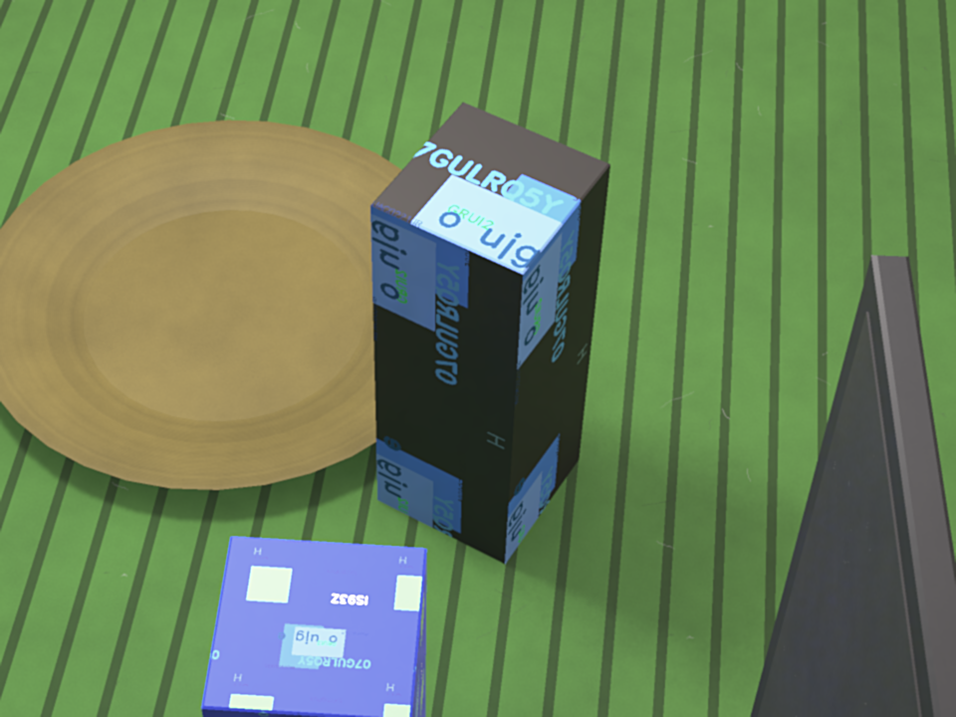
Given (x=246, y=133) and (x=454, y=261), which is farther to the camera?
(x=246, y=133)

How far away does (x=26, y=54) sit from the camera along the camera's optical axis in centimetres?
111.7

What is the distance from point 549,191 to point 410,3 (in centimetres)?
41.3

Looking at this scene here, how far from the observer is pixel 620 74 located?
1118 millimetres

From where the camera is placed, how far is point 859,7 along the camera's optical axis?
1.162 meters

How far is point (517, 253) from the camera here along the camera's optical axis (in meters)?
0.752

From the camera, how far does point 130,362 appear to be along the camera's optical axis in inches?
37.99

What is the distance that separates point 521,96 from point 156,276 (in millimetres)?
241

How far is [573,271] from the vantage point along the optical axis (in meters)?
0.801

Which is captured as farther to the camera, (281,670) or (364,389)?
(364,389)

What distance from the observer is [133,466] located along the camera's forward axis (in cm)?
90.7

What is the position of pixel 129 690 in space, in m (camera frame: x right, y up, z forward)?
(-0.152, -0.146, 0.850)

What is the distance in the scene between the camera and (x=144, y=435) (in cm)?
92.8

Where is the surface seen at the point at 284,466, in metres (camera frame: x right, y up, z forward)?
(-0.091, -0.051, 0.909)

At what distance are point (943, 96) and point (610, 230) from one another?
0.225m

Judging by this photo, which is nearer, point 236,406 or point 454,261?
point 454,261

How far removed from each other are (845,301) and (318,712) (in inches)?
18.49

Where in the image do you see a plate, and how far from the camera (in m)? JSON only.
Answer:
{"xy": [196, 305], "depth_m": 0.991}
